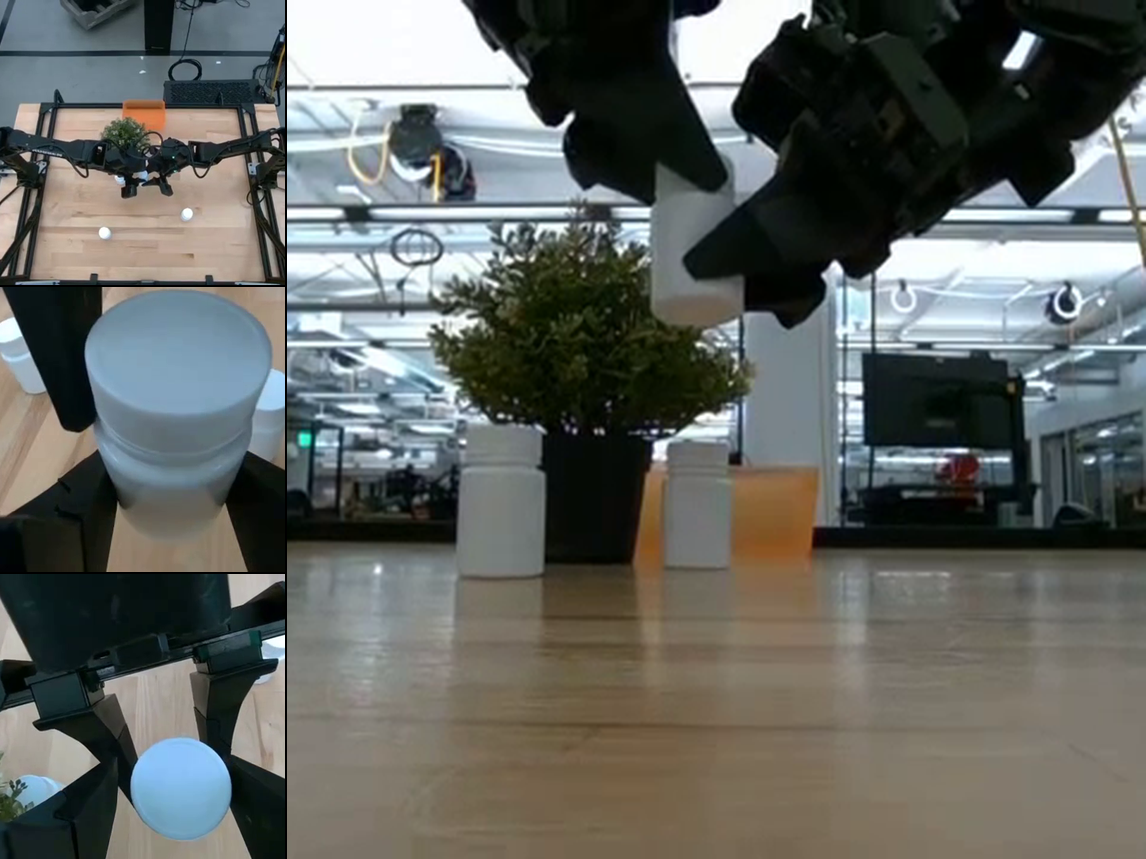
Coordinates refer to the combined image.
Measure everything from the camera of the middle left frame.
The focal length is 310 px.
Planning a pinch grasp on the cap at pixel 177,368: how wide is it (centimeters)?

~3.2 centimeters.

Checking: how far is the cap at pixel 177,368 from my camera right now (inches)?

~2.2 inches.

